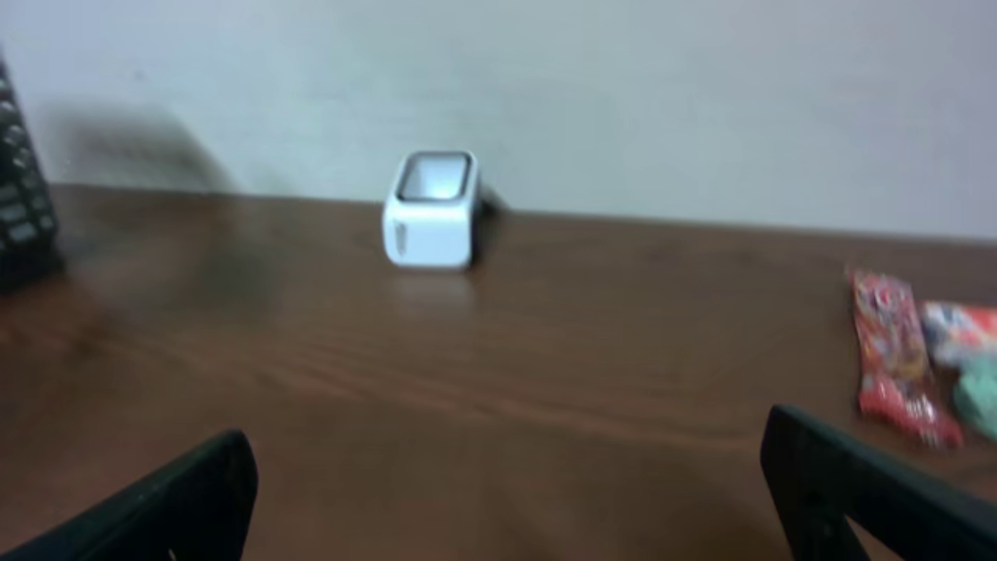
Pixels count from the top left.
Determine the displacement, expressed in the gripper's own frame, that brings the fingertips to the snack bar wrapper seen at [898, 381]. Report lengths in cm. Move the gripper 25.1 cm right, 11.7 cm down and 18.8 cm forward.
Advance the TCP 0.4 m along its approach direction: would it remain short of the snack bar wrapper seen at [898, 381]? no
